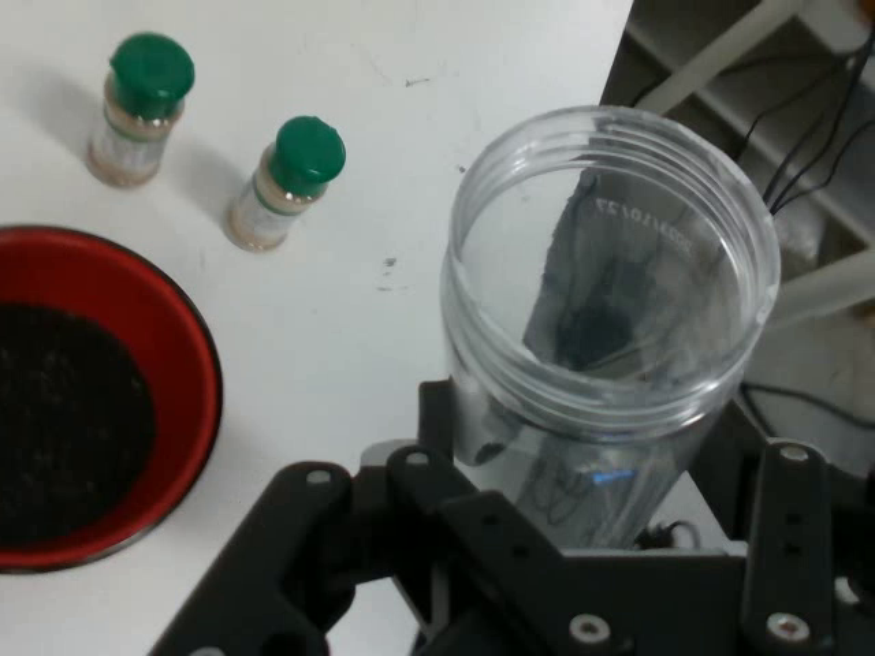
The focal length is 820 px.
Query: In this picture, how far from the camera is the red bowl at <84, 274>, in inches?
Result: approx. 15.8 in
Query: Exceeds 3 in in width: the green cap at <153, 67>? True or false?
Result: false
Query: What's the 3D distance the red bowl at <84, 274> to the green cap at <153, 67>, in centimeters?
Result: approx. 10.4 cm
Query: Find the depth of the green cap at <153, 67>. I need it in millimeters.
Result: approx. 387 mm
